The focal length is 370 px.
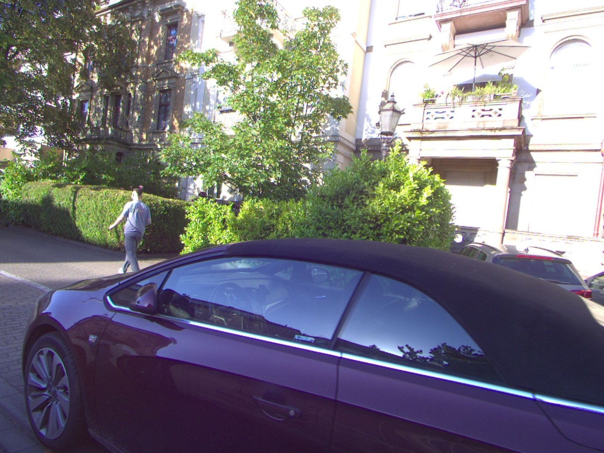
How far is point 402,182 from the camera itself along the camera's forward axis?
688 cm

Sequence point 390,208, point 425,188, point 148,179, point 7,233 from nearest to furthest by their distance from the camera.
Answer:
point 390,208
point 425,188
point 7,233
point 148,179

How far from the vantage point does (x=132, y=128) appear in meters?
22.7

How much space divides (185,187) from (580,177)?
17.3 meters

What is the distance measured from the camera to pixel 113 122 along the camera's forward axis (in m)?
24.1

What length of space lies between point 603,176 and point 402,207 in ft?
27.3

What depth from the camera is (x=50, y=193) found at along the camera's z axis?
11.9m

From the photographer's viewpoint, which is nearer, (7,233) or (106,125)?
(7,233)

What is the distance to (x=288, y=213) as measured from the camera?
295 inches

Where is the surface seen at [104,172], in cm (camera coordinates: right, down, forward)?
(-827, -216, 1570)

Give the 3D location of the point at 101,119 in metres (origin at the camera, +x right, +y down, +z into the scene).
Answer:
(-13.01, -6.67, 24.45)

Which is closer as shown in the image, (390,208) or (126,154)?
(390,208)

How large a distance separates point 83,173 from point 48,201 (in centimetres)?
338

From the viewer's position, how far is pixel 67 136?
62.6 ft

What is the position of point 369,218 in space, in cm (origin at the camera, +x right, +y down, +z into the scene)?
(118, -13, 645)

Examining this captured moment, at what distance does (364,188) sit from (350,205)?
0.44 m

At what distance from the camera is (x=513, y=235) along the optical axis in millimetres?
10741

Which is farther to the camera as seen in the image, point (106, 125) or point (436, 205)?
point (106, 125)

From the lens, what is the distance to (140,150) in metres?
22.2

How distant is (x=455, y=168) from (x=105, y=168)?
13.9 meters

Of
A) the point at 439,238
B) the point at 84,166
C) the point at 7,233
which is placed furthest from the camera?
the point at 84,166

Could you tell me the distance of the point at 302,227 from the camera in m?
7.12

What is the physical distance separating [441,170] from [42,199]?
530 inches
